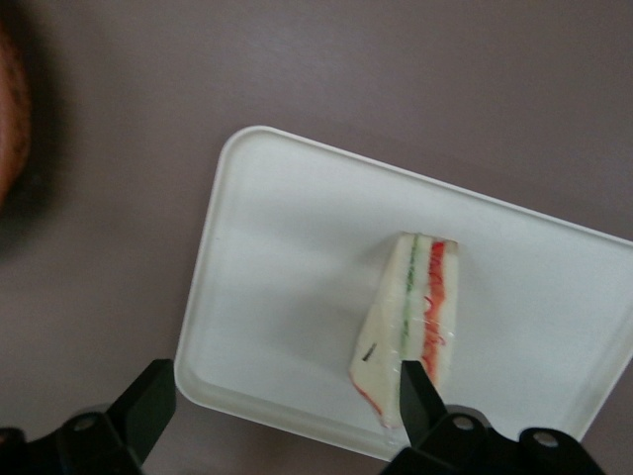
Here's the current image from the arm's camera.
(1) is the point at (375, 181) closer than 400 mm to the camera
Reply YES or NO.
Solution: YES
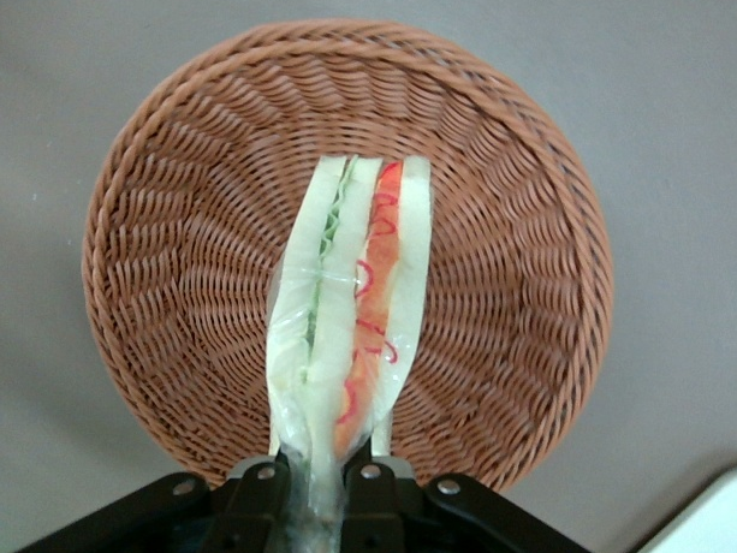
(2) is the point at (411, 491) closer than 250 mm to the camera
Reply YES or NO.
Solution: YES
